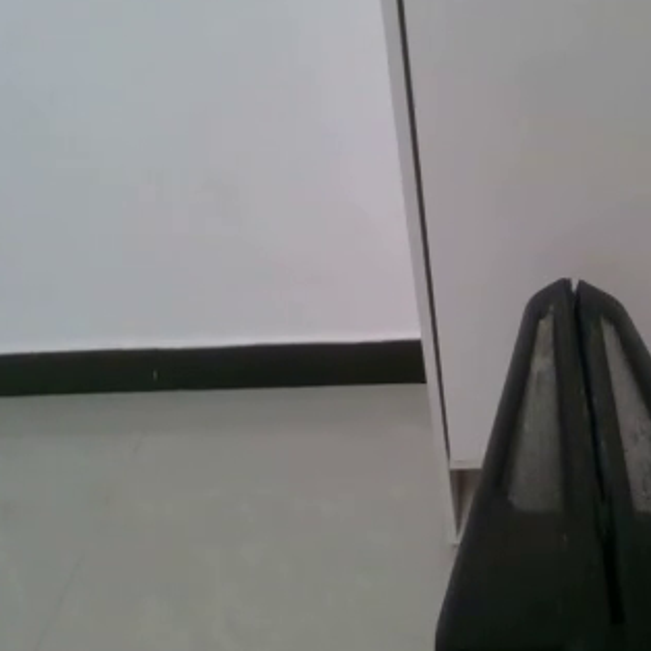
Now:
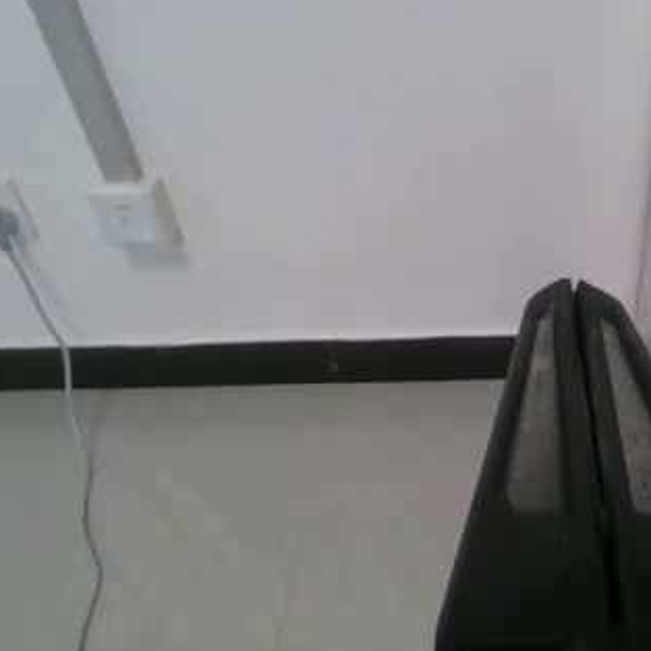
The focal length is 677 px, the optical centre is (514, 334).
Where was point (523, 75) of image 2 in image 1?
[277, 82]
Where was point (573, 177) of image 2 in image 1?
[349, 183]
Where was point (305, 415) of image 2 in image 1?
[113, 424]
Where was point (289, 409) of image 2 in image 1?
[98, 418]
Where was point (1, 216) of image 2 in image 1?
out of view
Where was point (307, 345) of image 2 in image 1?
[114, 353]
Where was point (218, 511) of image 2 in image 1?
[4, 519]
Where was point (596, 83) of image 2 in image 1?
[351, 90]
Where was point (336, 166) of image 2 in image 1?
[108, 176]
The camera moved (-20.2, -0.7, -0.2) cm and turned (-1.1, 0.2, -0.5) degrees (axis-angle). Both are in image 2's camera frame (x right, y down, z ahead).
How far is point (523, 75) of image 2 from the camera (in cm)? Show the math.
In image 1: (277, 82)
Lens distortion: small
Without the rotation = (277, 82) rotated by (1.1, -0.2, 0.5) degrees = (275, 65)
Parallax in x = 275 - 523 = -248 px
Pixels from centre = 275 - 514 = -239 px
Depth = (focal length × move right - pixels from centre × move ahead) / parallax = (677 × (-20.2) - (-239) × (-0.2)) / (-248) = (-13675.4 - 47.8) / (-248) = -13723.2 / (-248) = 55.3 cm
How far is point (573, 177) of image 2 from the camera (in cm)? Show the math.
In image 1: (349, 183)
Lens distortion: small
Without the rotation = (349, 183) rotated by (1.1, -0.2, 0.5) degrees = (347, 168)
Parallax in x = 347 - 573 = -226 px
Pixels from centre = 347 - 514 = -167 px
Depth = (focal length × move right - pixels from centre × move ahead) / parallax = (677 × (-20.2) - (-167) × (-0.2)) / (-226) = (-13675.4 - 33.4) / (-226) = -13708.8 / (-226) = 60.7 cm
